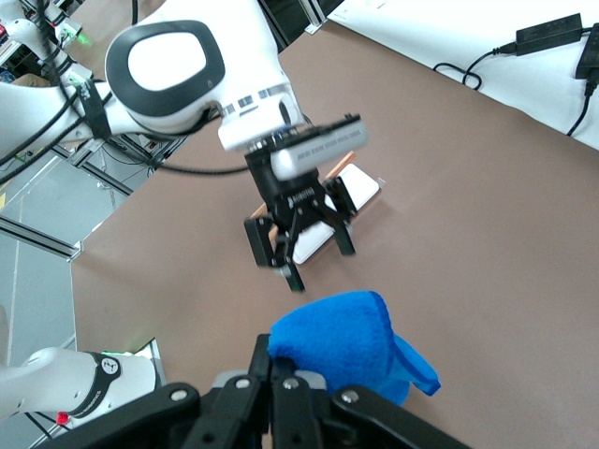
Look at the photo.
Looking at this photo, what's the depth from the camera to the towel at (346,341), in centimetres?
14.6 cm
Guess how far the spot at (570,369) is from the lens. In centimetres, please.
48.3 cm
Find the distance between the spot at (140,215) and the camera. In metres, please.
1.168 m
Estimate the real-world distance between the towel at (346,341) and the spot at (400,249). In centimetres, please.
56.0 cm
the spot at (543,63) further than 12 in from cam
Yes
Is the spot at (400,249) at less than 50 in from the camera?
Yes
